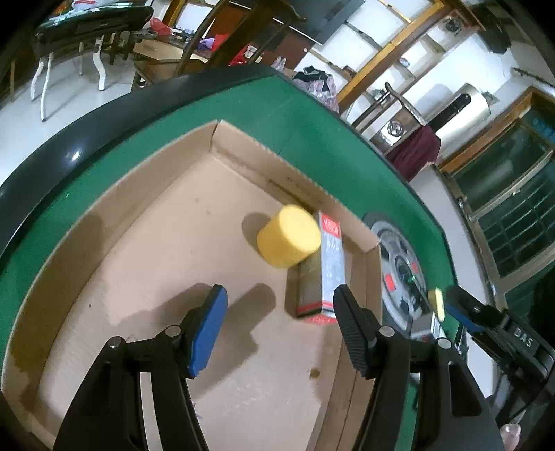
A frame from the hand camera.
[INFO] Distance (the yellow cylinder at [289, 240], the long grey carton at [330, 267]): 1.6 in.
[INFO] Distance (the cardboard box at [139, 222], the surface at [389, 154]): 51.7 in.
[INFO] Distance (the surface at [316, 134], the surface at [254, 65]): 10.9 in.
